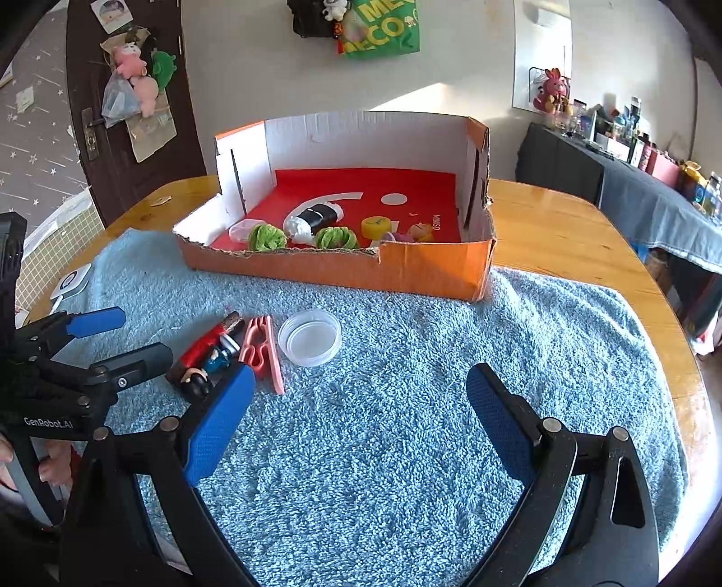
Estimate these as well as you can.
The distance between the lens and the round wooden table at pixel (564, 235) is 277 mm.
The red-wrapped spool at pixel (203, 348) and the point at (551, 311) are 259 mm apart.
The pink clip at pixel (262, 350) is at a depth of 164 mm.
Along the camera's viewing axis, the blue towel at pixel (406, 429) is 131 mm out.
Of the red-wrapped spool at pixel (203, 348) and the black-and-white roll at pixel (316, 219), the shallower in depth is the red-wrapped spool.
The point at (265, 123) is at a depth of 328 mm.
